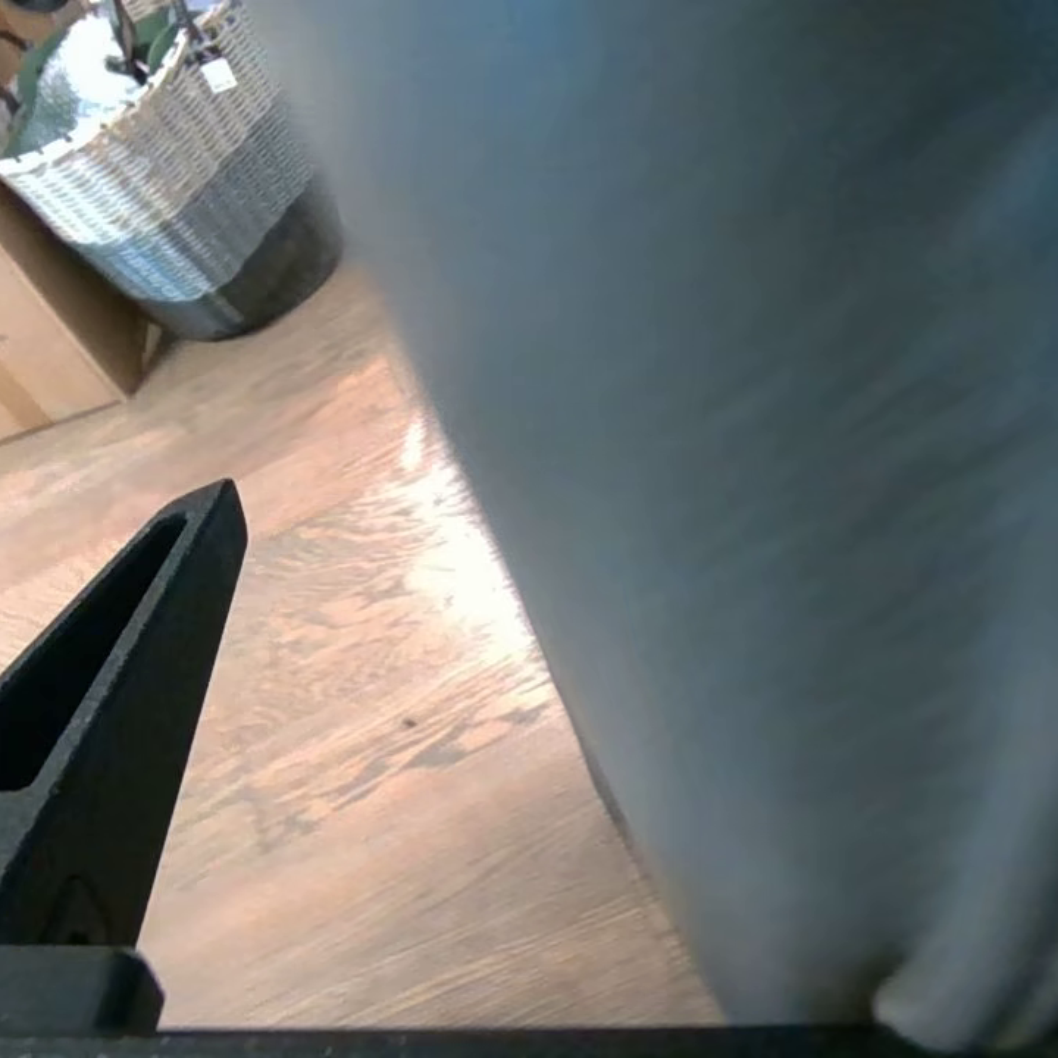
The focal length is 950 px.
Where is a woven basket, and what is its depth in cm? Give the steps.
Pixel: (177, 188)
Endpoints: (122, 107), (225, 335)
Size in pixels = √((225 − 122)² + (335 − 107)²) = 250 px
Physical size ≈ 33.9 cm
Depth = focal length × physical size ÷ size in pixels = 950 × 33.9 ÷ 250 = 128.8 cm
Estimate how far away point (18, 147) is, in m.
1.203
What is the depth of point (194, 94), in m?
1.170
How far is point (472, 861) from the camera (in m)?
0.812
